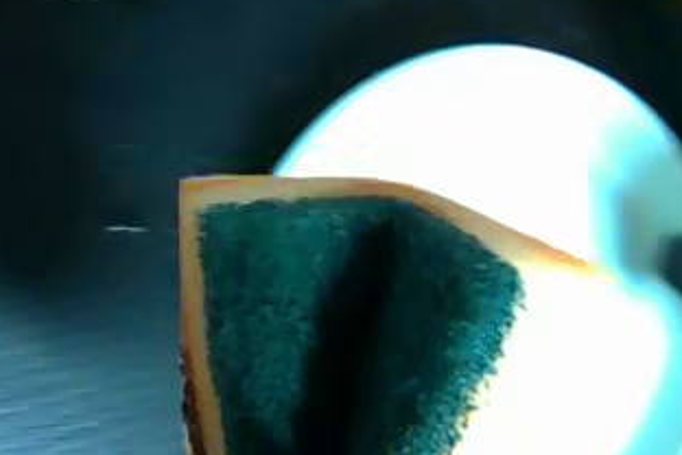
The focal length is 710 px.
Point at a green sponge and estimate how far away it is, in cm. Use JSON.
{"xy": [363, 298], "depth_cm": 9.0}
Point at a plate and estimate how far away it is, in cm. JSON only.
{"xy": [490, 123], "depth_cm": 25.1}
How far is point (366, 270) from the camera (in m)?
0.090
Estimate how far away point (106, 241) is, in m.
0.187
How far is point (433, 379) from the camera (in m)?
0.086
